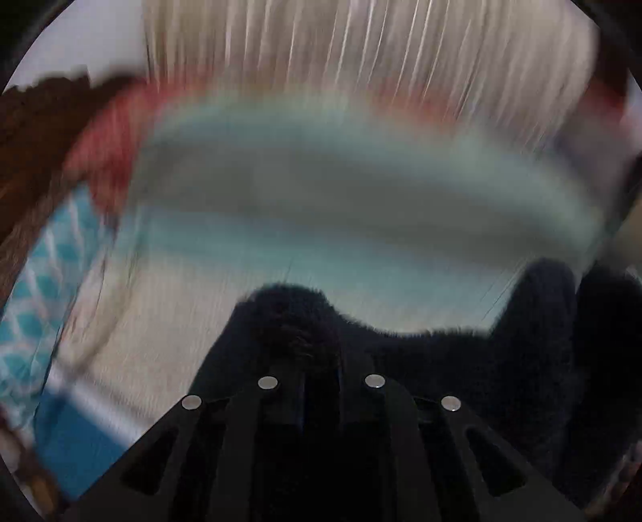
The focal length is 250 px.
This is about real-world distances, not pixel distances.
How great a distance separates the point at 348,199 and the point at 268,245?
0.205 metres

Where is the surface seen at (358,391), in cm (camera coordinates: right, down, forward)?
(1.3, 4.1, 7.7)

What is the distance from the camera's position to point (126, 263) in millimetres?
402

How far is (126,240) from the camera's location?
0.433 metres

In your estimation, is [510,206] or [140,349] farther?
[510,206]

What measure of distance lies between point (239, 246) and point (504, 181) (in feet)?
2.349

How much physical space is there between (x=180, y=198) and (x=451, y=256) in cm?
64.8

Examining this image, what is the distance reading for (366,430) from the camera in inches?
2.52

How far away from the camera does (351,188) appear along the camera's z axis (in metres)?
0.531

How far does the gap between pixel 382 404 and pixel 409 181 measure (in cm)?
56.7

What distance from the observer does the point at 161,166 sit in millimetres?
500

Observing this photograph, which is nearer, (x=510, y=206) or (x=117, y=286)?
(x=117, y=286)

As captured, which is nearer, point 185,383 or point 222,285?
point 185,383

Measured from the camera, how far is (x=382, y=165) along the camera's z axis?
536 mm

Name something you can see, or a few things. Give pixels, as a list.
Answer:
- brown wooden headboard [36, 133]
- dark navy fleece garment [462, 361]

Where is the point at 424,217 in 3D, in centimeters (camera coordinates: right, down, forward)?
(24.5, -12.9, 53.6)

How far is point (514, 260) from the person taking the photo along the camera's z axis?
0.505m

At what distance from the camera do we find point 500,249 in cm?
52.0
